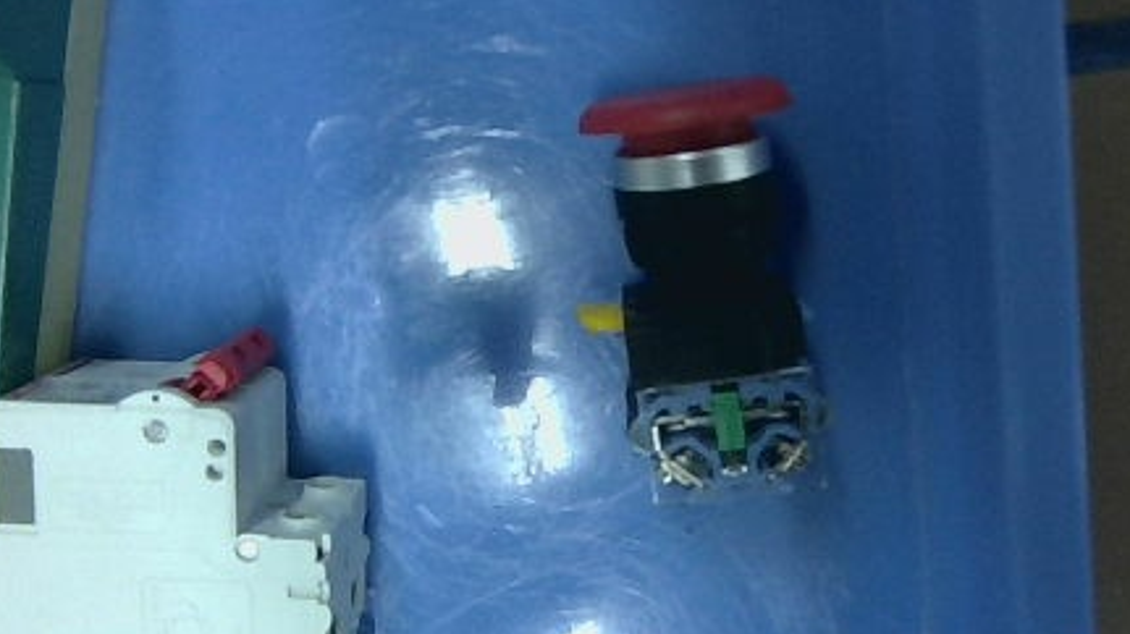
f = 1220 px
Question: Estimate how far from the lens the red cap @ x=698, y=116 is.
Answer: The red cap @ x=698, y=116 sits about 20.8 centimeters away.

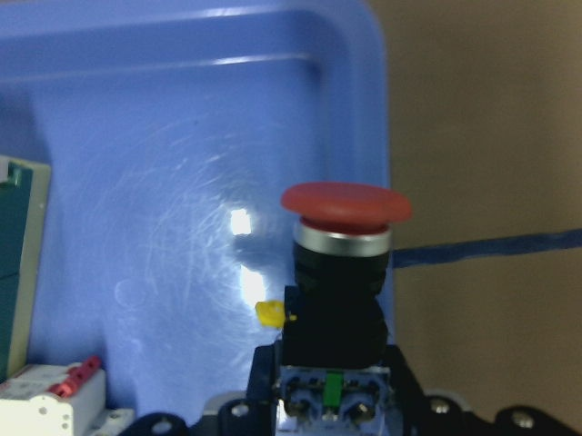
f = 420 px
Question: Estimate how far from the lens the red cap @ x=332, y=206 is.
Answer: The red cap @ x=332, y=206 sits about 12.9 centimeters away.

